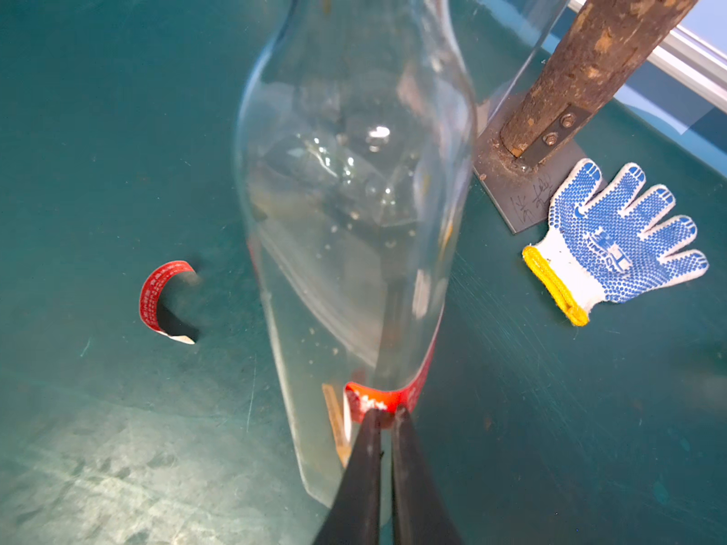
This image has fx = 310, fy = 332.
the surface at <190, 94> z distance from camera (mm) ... 288
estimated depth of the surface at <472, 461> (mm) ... 221
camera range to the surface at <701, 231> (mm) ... 333
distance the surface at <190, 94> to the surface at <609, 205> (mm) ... 437
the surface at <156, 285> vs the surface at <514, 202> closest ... surface at <156, 285>
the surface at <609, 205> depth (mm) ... 310
